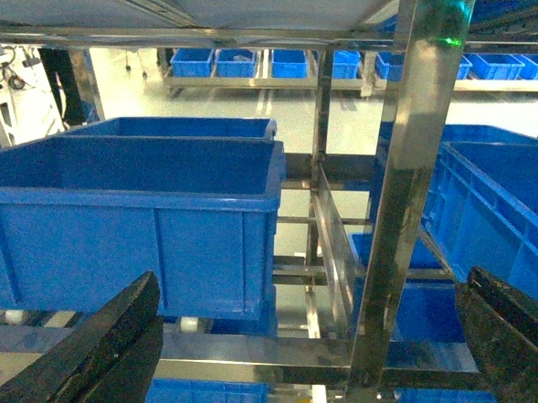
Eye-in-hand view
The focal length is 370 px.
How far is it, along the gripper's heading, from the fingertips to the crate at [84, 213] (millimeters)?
279 mm
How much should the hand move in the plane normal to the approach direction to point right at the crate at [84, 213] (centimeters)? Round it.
Left by 23 cm and down by 16 cm
